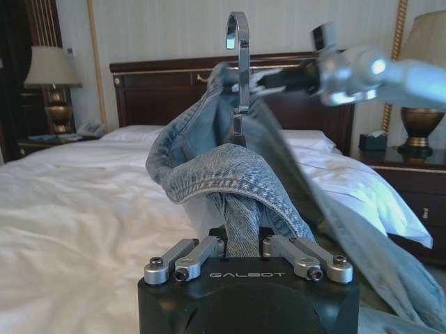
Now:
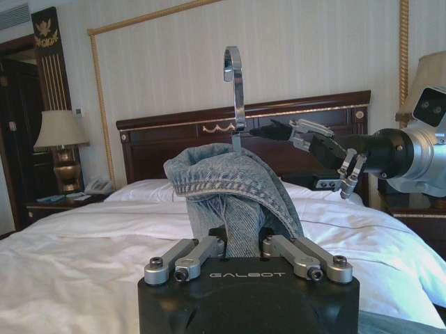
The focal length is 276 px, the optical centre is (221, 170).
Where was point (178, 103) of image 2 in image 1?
[173, 49]
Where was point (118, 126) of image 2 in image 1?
[111, 69]
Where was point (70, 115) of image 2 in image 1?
[61, 54]
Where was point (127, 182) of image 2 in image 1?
[119, 126]
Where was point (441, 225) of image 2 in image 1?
[408, 177]
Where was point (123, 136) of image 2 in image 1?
[117, 80]
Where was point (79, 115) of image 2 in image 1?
[71, 55]
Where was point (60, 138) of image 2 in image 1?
[51, 77]
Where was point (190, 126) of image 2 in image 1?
[185, 73]
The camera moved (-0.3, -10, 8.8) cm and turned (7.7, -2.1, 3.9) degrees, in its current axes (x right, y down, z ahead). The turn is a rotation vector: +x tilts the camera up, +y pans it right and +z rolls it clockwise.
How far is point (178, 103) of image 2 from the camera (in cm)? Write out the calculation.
Same point in image 1: (173, 49)
Lens distortion: small
Without the rotation = (173, 49) rotated by (-7.7, 2.1, -3.9) degrees = (179, 95)
Disparity in y = 95 - 103 = -8 px, too small to triangulate
Estimated depth: about 220.7 cm
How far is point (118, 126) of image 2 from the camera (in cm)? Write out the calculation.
Same point in image 1: (111, 69)
Lens distortion: small
Without the rotation = (111, 69) rotated by (-7.7, 2.1, -3.9) degrees = (121, 117)
Disparity in y = 117 - 126 = -9 px, too small to triangulate
Estimated depth: about 233.8 cm
